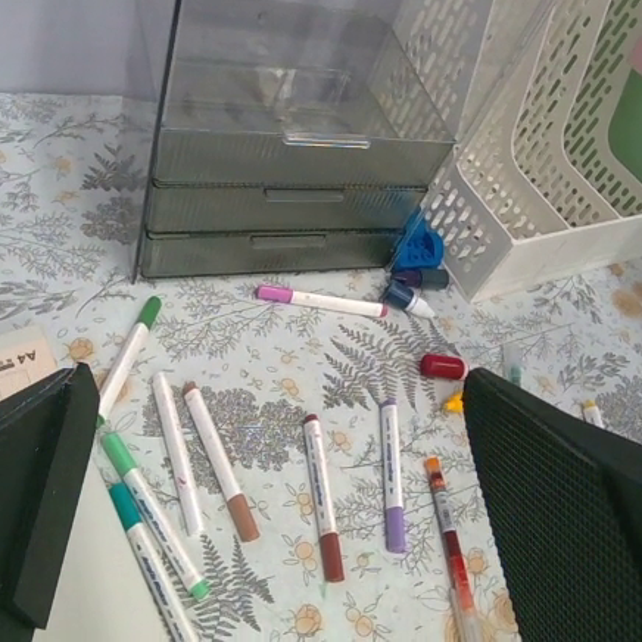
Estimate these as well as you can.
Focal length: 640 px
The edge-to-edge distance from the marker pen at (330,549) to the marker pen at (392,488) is 39 mm.
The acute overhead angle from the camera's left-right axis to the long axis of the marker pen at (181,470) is 69 deg.
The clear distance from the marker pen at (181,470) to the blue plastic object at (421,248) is 258 mm.
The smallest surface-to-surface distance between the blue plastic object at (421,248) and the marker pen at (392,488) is 150 mm.
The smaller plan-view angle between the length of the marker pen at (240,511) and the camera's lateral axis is 62 deg.
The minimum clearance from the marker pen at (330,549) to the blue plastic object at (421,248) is 195 mm.
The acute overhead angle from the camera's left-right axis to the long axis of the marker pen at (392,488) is 89 deg.
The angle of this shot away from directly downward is 41 deg.
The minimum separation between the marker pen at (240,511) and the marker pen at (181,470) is 11 mm.
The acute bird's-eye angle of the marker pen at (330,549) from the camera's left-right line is 80 deg.
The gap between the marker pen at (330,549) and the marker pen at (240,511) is 45 mm.
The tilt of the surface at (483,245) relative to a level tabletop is 90 deg.
